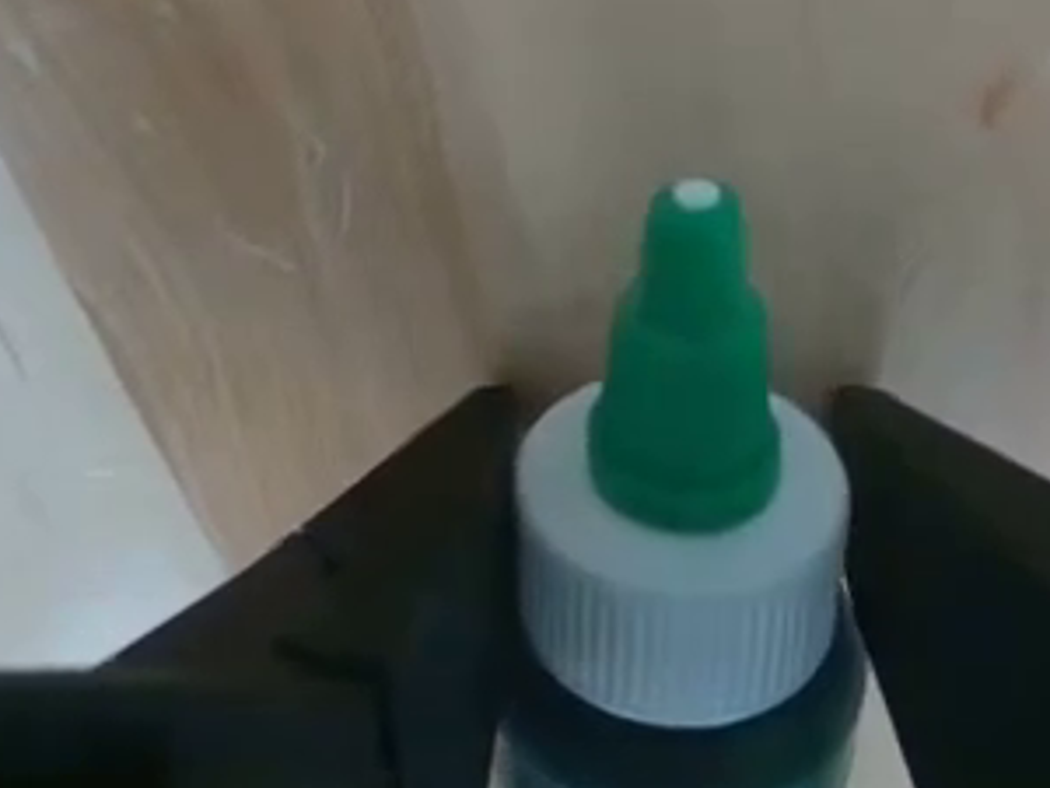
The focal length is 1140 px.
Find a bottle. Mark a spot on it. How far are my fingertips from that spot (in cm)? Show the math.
Where the fingertips would meet: pixel (676, 428), depth ≈ 10.9 cm
Bottle: pixel (684, 712), depth ≈ 8.7 cm
Forward = object depth - fingertip depth = 8.7 - 10.9 = -2.2 cm
Right of the fingertips ≈ -0.2 cm
Down from the fingertips ≈ 1.8 cm
Straight-line distance = √(forward² + right² + down²) = √((-2.2)² + (-0.2)² + 1.8²) = 2.8 cm
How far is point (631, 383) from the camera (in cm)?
8.8
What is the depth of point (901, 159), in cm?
9.4
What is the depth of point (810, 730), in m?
0.091
